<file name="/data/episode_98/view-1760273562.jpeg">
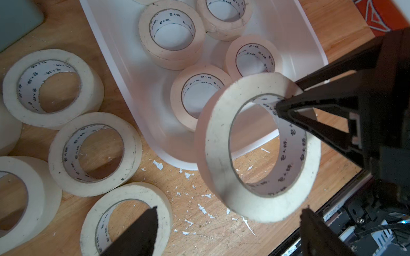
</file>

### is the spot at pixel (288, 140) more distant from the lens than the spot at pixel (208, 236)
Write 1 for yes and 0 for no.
0

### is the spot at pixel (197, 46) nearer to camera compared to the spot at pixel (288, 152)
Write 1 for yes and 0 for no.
0

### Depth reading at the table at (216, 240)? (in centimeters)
By my estimate, the table at (216, 240) is 29.3 cm from the camera.

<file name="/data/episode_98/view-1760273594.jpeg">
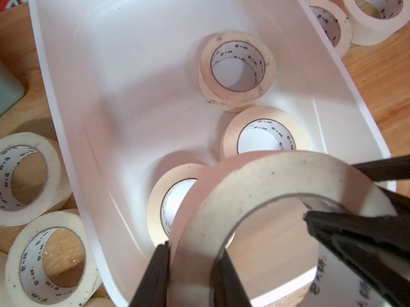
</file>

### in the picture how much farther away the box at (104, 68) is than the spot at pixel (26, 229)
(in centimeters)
In this image, the box at (104, 68) is behind the spot at pixel (26, 229) by roughly 7.7 cm.

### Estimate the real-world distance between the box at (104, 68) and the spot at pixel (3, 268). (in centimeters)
A straight line from the box at (104, 68) to the spot at pixel (3, 268) would be 29.6 cm long.

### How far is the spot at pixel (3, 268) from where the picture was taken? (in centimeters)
The depth of the spot at pixel (3, 268) is 23.0 cm.

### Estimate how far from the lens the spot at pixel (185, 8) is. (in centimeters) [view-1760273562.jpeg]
Measured from the camera, the spot at pixel (185, 8) is 28.2 cm away.

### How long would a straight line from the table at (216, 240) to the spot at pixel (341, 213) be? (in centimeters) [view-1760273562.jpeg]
The spot at pixel (341, 213) lies at a distance from the table at (216, 240) of about 24.8 cm.

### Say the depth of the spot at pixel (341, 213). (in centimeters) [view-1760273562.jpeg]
Relative to the camera, the spot at pixel (341, 213) sits at a depth of 32.2 cm.

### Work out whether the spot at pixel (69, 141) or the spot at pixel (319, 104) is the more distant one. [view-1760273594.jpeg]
Comparing how far the spot at pixel (69, 141) and the spot at pixel (319, 104) are from the camera, the farther is the spot at pixel (319, 104).

